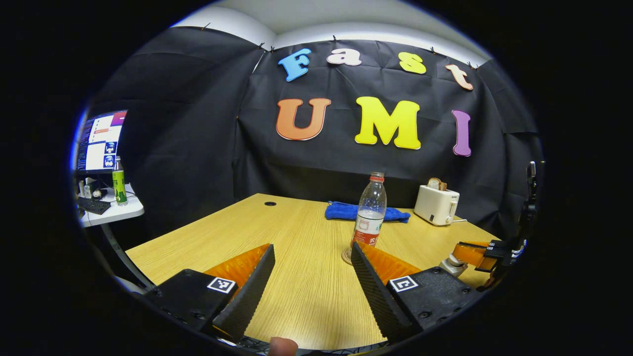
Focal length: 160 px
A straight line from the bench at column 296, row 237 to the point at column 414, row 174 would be 57.9 cm long.
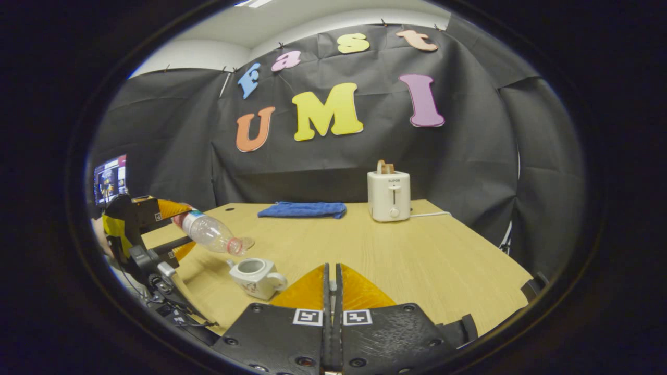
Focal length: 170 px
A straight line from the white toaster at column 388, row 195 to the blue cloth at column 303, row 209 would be 33.3 cm long.
